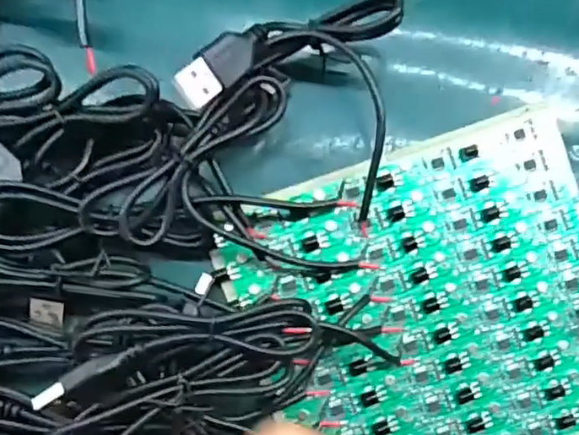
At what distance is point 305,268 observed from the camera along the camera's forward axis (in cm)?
25.5

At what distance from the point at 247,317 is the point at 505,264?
0.112 meters

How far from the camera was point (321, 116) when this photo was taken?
27.0cm

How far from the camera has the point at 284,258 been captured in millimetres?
255

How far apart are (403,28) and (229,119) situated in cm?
8.3

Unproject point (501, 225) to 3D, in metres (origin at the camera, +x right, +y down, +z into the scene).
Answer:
(0.090, 0.003, 0.255)

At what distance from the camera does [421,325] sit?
25.0 cm

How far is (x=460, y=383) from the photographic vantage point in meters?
0.245

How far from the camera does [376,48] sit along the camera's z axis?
10.64 inches

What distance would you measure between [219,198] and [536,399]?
0.501ft

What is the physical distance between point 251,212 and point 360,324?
0.205ft

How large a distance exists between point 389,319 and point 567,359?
7.9 cm

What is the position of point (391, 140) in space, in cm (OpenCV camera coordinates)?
(4.3, -3.1, 26.4)

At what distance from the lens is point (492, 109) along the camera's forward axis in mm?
266

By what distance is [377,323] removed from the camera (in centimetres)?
25.0

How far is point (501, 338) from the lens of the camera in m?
0.247

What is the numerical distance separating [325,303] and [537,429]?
105mm

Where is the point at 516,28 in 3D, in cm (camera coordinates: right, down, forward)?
(9.7, -7.9, 26.8)
